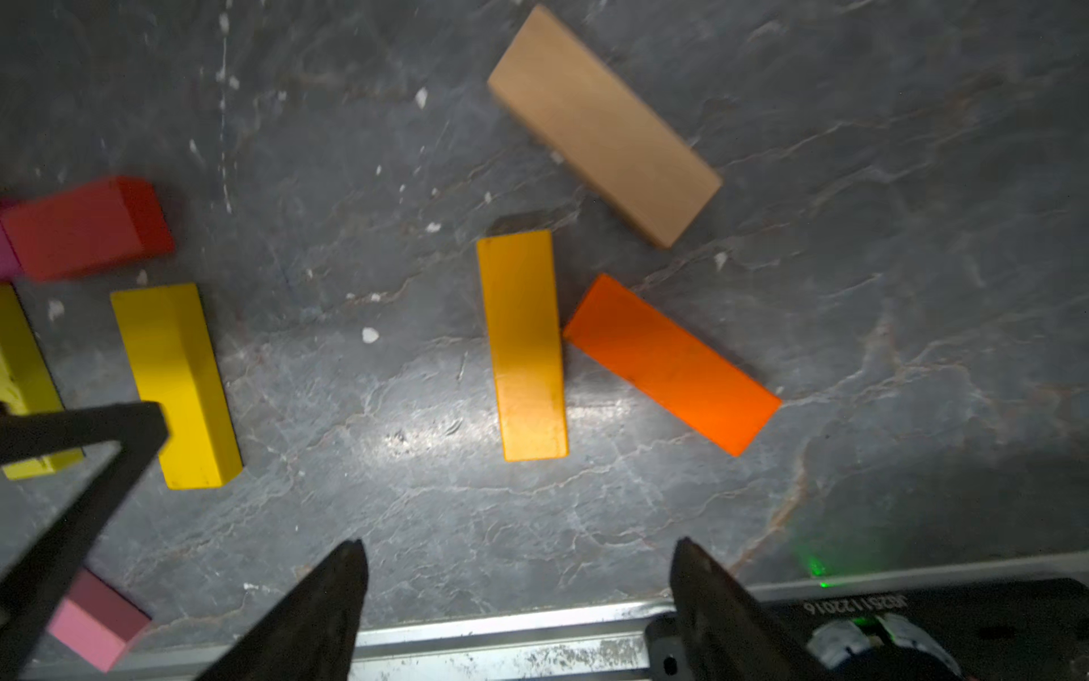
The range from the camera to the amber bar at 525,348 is 16.0 centimeters.
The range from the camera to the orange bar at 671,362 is 15.7 centimeters.
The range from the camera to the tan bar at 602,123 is 14.1 centimeters.
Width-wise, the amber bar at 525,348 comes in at 3.0 centimeters.
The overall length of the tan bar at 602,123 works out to 9.0 centimeters.
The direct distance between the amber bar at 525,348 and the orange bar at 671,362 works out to 6.1 centimeters.
